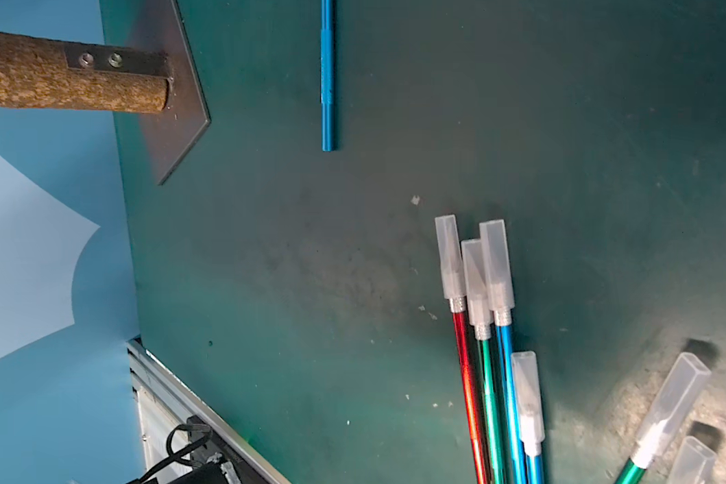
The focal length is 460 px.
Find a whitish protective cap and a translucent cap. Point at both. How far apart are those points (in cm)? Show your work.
Whitish protective cap: at (690, 474), depth ≈ 17.8 cm
Translucent cap: at (690, 374), depth ≈ 17.1 cm
Difference in the image plane ≈ 3.8 cm
Depth difference = 17.8 − 17.1 = 0.7 cm
Distance = √(difference in the image plane² + depth difference²) = √(3.8² + 0.7²) = 3.9 cm
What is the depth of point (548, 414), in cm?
22.3
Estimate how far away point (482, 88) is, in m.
0.22
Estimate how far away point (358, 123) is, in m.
0.27
